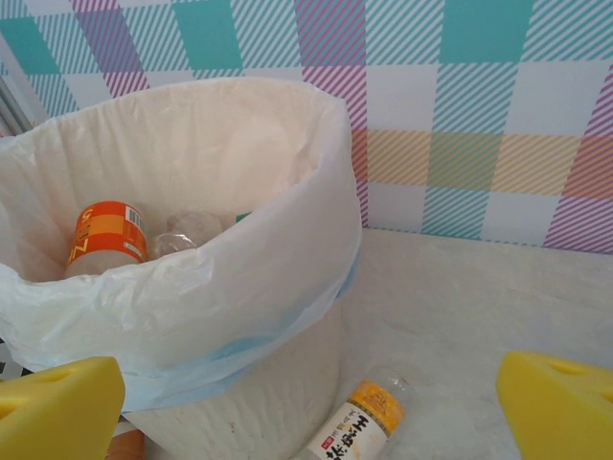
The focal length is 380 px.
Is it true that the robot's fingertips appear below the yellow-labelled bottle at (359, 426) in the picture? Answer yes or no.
No.
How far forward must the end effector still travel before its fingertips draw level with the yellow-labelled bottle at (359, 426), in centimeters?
Approx. 15 cm.
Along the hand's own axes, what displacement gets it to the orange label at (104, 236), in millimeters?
The hand-frame displacement from the fingertips to the orange label at (104, 236) is 157 mm to the left, 60 mm down and 192 mm forward.
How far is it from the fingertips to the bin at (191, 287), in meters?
Something like 0.08 m.
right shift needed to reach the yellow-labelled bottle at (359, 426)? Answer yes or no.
yes
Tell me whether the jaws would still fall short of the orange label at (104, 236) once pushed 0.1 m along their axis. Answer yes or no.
yes
